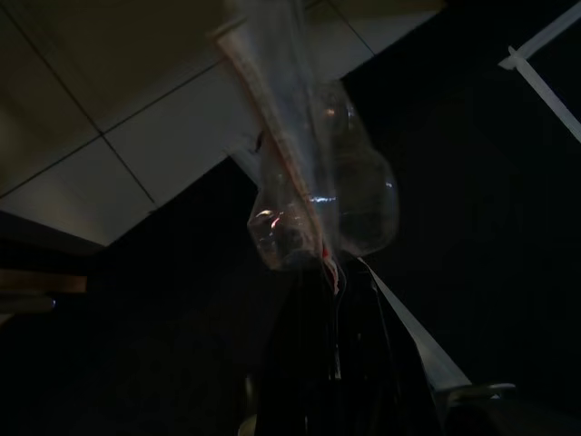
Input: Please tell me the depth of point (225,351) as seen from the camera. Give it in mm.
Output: Depth: 633 mm.
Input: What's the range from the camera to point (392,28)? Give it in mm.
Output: It's about 844 mm away.
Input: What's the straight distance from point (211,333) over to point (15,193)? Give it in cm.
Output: I get 44 cm.
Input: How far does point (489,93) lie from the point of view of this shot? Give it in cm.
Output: The depth is 84 cm.
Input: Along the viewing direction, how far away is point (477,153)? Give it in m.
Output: Point (477,153) sits about 0.81 m away.
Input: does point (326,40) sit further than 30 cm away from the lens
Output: yes
